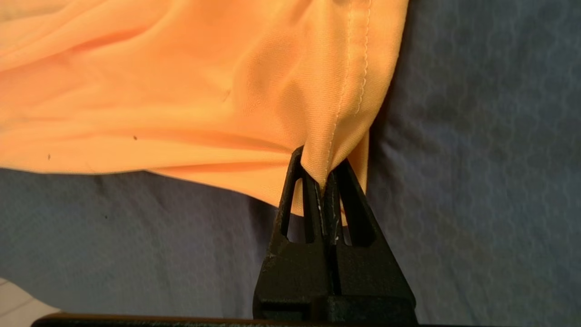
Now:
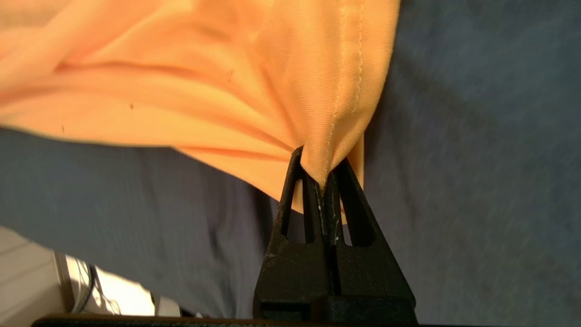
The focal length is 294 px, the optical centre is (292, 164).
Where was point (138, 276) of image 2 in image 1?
out of view
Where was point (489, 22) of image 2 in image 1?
[513, 177]
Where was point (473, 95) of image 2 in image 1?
[499, 244]
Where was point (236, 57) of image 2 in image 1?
[259, 189]
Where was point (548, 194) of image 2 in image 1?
out of view
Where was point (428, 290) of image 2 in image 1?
out of view
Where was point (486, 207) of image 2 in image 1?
out of view
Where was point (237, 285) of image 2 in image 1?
out of view
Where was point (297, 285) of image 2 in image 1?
on the gripper
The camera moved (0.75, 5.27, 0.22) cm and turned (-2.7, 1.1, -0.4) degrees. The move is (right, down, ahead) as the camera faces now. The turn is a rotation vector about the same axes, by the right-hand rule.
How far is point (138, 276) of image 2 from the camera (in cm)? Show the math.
In image 1: out of view, so can't triangulate
Estimated depth ≈ 26.1 cm
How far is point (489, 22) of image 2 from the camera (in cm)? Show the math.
In image 1: (513, 177)
Lens distortion: small
Corrected for the turn = (513, 177) rotated by (2.7, -1.1, 0.4) degrees = (504, 165)
Disparity in y = 165 − 22 = 143 px
Pixels from centre = 165 − 164 = 1 px
Depth = (focal length × move down − pixels from centre × move ahead) ÷ disparity = (294 × 5.27 − 1 × 0.22) ÷ 143 = (1549.38 − 0.22) ÷ 143 = 1549.16 ÷ 143 = 10.8 cm
